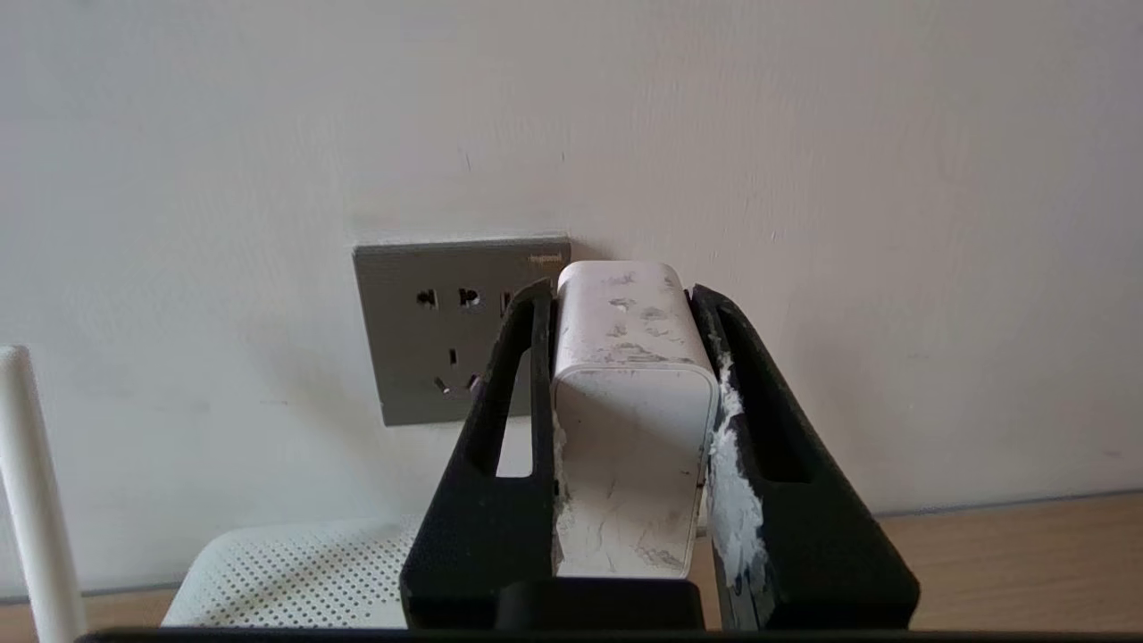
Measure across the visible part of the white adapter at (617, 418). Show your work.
Real size ≈ 2.6 cm
Endpoints: (556, 417), (713, 421)
Apparent size = √((713 - 556)² + (421 - 417)²) = 157 px
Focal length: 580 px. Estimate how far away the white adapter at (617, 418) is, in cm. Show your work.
Depth = focal length × real size / apparent size = 580 × 2.6 / 157 = 9.6 cm
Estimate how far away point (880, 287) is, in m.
0.270
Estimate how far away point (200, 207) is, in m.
0.218
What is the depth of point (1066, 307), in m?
0.291
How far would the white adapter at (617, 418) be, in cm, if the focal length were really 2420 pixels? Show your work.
Depth = focal length × real size / apparent size = 2420 × 2.6 / 157 = 40.1 cm
